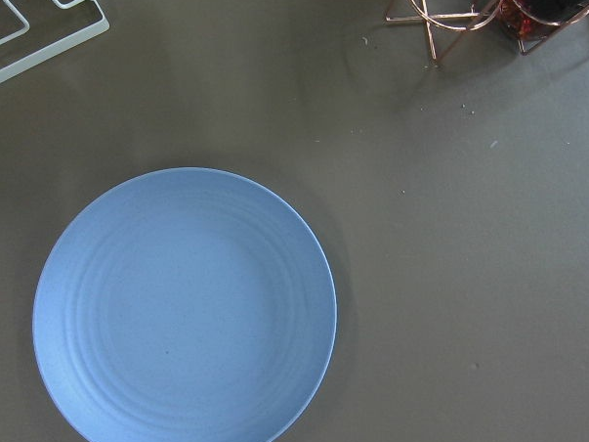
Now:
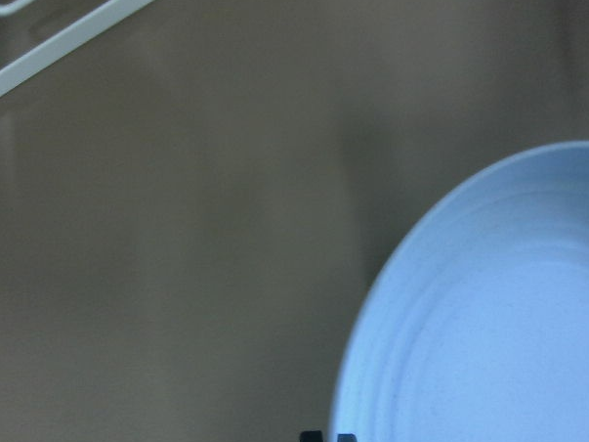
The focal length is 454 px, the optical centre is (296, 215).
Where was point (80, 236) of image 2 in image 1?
[22, 175]
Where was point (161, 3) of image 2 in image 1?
[78, 48]
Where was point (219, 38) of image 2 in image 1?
[110, 69]
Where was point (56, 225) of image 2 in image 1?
[7, 168]
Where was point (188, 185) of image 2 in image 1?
[87, 148]
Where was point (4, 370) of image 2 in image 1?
out of view
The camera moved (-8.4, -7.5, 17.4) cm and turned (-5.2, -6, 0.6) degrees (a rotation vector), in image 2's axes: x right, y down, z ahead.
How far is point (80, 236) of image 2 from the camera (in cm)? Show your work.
In image 1: (22, 175)
Lens distortion: small
With the camera's turn undone = (22, 175) rotated by (5.2, 6, -0.6) degrees = (80, 139)
Shift in y = 139 - 236 = -97 px
Pixels from centre = 139 - 215 = -76 px
Depth = (focal length * move down - pixels from centre * move ahead) / shift = (454 * (-7.5) - (-76) * 17.4) / (-97) = (-3405 - (-1322.4)) / (-97) = -2082.6 / (-97) = 21.5 cm
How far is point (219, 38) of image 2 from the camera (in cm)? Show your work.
In image 1: (110, 69)
Lens distortion: small
With the camera's turn undone = (110, 69) rotated by (5.2, 6, -0.6) degrees = (157, 30)
Shift in x = 157 - 219 = -62 px
Pixels from centre = 157 - 296 = -139 px
Depth = (focal length * move right - pixels from centre * move ahead) / shift = (454 * (-8.4) - (-139) * 17.4) / (-62) = (-3813.6 - (-2418.6)) / (-62) = -1395 / (-62) = 22.5 cm
